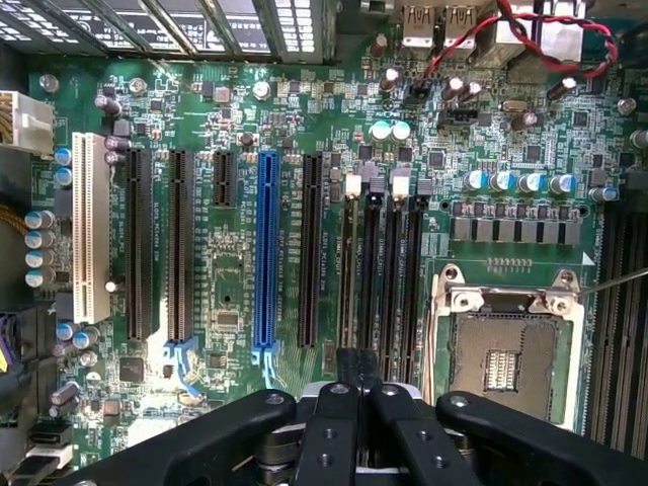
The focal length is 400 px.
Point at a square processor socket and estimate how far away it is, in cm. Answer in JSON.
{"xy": [506, 354], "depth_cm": 19.2}
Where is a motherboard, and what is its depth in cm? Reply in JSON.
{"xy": [244, 123], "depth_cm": 18.6}
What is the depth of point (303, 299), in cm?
18.8
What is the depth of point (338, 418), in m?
0.094
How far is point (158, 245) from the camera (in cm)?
18.9
